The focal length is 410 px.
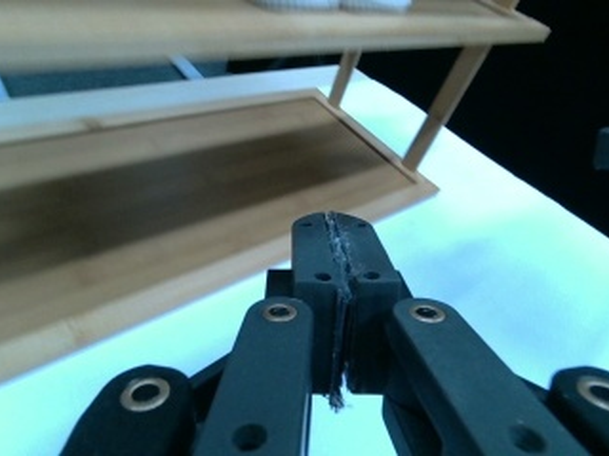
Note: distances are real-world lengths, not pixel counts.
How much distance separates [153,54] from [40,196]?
22.4 cm

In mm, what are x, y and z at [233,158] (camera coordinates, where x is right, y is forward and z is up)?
(-72, 411, 70)

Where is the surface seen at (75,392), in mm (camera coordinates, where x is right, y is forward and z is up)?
(-129, 227, -93)

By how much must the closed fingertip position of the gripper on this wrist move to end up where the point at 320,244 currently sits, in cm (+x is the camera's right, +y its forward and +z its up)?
(-0.3, -1.6, 0.3)

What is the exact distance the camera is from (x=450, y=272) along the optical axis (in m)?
0.391

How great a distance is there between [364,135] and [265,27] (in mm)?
345

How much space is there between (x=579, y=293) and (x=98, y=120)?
508 millimetres

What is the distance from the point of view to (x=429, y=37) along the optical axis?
0.249m

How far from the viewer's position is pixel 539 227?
1.618 ft

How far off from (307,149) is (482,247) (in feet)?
0.700

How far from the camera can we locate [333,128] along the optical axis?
1.675 ft

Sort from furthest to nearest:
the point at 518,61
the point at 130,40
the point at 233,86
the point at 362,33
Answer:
1. the point at 518,61
2. the point at 233,86
3. the point at 362,33
4. the point at 130,40

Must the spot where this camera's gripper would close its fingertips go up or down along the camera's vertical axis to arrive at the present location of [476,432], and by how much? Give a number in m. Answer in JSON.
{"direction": "down", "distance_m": 0.017}

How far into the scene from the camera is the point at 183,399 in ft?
0.182

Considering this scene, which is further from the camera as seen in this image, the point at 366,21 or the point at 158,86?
the point at 158,86

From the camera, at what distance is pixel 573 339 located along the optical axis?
0.377 metres

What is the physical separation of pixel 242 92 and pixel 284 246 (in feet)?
0.861

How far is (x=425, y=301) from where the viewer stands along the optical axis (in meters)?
0.077

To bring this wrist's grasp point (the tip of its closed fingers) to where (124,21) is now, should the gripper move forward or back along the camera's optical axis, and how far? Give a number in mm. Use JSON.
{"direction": "forward", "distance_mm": 31}

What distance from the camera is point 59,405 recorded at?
0.720ft

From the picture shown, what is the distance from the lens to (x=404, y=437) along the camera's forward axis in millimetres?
72

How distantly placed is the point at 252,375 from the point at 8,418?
0.226m

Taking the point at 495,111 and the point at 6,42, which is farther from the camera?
the point at 495,111

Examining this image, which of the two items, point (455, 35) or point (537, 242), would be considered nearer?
point (455, 35)

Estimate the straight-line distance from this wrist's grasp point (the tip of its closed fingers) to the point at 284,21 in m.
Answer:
0.125

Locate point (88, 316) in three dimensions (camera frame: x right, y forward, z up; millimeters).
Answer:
(-134, 250, -55)

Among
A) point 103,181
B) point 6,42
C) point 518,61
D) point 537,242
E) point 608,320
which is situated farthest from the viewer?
point 518,61
